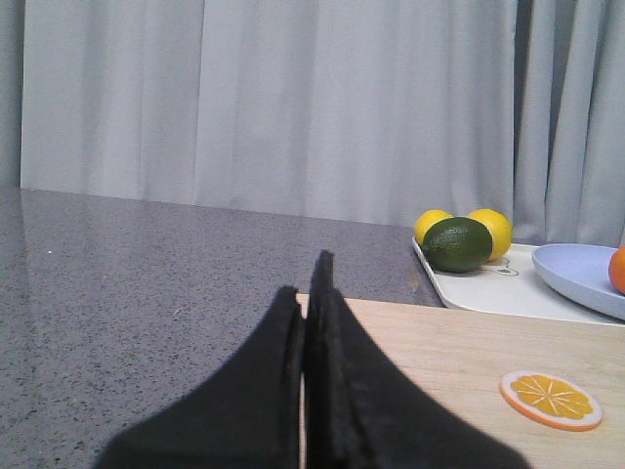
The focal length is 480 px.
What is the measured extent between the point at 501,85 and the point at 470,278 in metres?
0.33

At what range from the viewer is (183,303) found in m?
0.43

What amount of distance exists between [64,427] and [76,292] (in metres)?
0.19

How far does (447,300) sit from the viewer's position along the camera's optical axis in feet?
1.49

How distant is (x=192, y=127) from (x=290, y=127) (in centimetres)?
15.8

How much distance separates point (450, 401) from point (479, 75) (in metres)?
0.57

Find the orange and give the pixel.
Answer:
(617, 271)

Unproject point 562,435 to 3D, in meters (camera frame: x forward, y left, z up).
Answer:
(0.266, -0.137, -0.123)

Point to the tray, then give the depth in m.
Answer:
[488, 291], 0.521 m

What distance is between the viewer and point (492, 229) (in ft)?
1.97

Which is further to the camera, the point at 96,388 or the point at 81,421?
the point at 96,388

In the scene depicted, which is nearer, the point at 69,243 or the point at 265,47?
the point at 69,243

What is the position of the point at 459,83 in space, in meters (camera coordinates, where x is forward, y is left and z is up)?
(0.738, -0.224, 0.198)

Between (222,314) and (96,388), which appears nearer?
(96,388)

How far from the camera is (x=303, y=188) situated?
0.80m

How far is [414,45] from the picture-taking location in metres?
0.73

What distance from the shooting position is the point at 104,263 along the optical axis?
507mm

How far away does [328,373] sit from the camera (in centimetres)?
8.5

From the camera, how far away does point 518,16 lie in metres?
0.72
